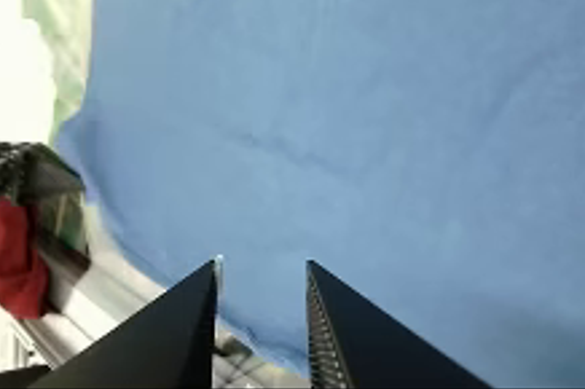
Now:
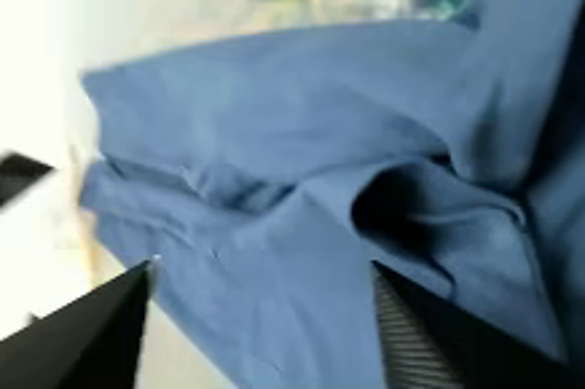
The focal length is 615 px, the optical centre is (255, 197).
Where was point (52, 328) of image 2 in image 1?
on the gripper
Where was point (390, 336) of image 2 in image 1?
on the gripper
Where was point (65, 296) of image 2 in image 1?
[12, 117]
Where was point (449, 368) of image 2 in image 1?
on the gripper
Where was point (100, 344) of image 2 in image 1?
on the gripper
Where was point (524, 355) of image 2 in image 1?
on the gripper
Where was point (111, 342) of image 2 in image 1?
on the gripper
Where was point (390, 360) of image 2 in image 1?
on the gripper
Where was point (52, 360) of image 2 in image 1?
on the gripper
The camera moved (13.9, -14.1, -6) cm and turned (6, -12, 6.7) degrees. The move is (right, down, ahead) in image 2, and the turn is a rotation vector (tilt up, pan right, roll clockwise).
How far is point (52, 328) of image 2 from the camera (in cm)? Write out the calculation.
Same point in image 1: it moves with the camera, so can't triangulate
Estimated depth ≈ 14.4 cm
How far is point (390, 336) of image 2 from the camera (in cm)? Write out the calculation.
Same point in image 1: it moves with the camera, so can't triangulate
Estimated depth ≈ 17.9 cm
